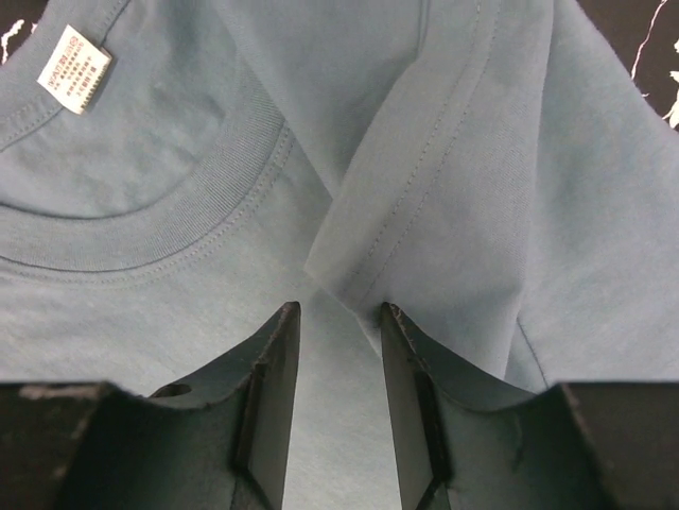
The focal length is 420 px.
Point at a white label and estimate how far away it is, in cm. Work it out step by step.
Location: (71, 74)
Edges: (58, 100), (89, 43)
Size in pixels = sqrt((89 - 58)^2 + (100 - 43)^2) = 65 px
Actual size ≈ 2.4 cm
Distance = focal length * actual size / size in pixels = 420 * 2.4 / 65 = 15.5 cm
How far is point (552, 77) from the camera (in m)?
0.150
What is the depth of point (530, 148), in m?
0.150
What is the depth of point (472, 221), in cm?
15.3
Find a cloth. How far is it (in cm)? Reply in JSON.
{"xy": [458, 162], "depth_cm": 15.0}
